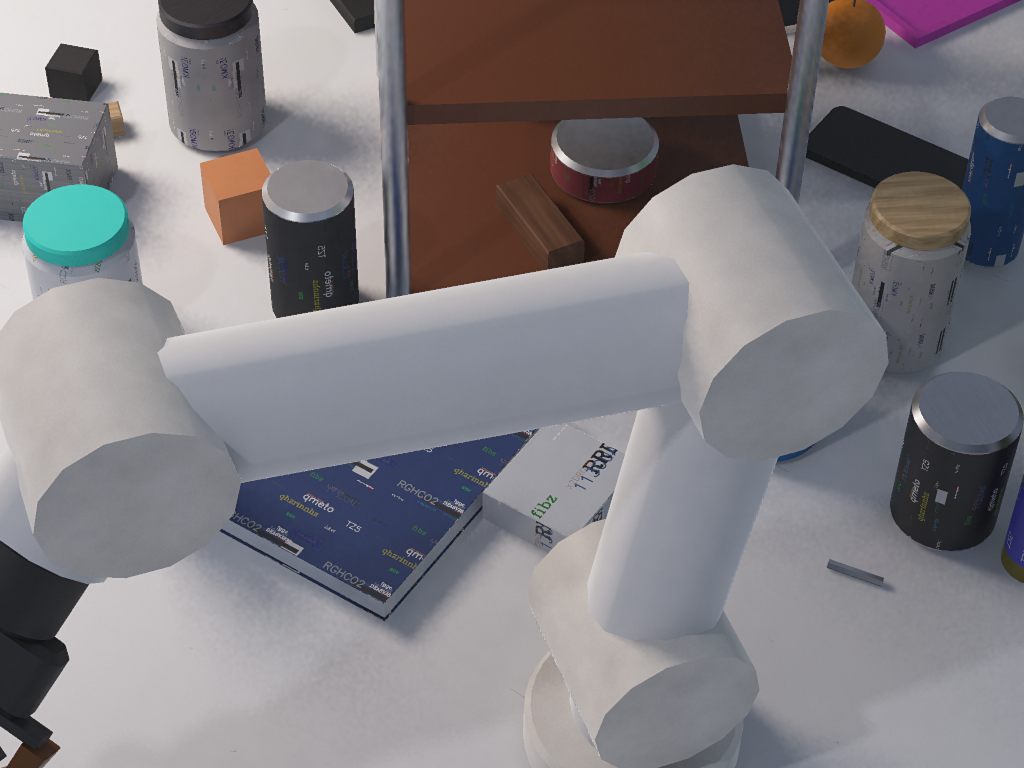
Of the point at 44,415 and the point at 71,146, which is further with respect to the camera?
the point at 71,146

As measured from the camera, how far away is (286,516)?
4.904ft

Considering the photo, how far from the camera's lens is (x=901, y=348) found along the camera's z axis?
159.8 cm

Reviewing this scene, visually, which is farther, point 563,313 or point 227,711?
point 227,711

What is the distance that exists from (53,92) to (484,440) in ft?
1.754

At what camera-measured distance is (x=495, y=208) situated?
5.627 ft

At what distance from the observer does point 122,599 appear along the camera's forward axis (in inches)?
57.85

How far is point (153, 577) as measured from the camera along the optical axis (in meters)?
1.482

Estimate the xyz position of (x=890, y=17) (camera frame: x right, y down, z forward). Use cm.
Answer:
(32.9, -31.9, 190.2)

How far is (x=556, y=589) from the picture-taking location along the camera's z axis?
4.313ft

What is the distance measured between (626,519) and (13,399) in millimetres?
344

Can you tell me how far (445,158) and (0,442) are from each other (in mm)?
428

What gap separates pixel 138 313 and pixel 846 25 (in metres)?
0.889

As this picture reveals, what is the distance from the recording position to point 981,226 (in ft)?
5.483

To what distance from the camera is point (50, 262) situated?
1.550 meters

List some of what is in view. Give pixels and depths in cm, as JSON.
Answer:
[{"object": "block", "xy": [73, 72], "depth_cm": 179.8}]

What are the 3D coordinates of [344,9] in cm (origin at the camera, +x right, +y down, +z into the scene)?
(-14.5, -32.4, 189.3)
